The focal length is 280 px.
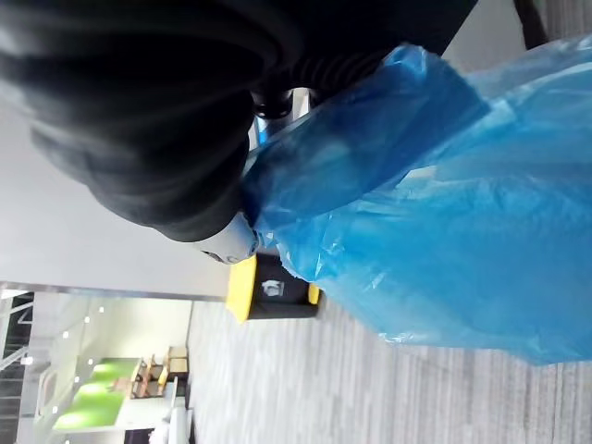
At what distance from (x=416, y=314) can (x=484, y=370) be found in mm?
733

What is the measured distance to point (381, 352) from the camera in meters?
0.942

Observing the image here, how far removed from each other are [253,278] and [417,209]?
1.167 meters

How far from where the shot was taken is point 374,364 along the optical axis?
37.87 inches

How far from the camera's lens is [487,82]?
0.094 metres

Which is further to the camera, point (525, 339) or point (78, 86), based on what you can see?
point (525, 339)

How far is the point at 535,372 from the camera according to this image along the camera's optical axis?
538 millimetres

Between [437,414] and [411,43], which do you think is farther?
[437,414]

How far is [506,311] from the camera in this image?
8.2cm

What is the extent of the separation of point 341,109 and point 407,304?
66 mm

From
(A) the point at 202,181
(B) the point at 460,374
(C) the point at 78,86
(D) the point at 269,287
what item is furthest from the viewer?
(D) the point at 269,287

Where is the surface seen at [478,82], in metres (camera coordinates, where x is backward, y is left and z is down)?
(-0.094, -0.065, -0.050)

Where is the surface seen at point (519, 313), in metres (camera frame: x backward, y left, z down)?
(-0.081, -0.068, 0.024)

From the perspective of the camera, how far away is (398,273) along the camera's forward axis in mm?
89

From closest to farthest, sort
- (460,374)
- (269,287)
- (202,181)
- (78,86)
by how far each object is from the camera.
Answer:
(78,86) < (202,181) < (460,374) < (269,287)

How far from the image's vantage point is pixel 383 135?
0.079 meters

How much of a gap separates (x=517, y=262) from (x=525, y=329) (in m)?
0.022

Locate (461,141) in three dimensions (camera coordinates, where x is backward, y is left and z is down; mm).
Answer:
(-82, -51, -26)

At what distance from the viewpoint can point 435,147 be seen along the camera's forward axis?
3.14 inches

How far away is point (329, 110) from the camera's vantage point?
0.271ft

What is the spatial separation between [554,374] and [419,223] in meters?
0.678

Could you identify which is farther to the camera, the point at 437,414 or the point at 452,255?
the point at 437,414

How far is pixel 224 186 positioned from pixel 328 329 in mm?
1306
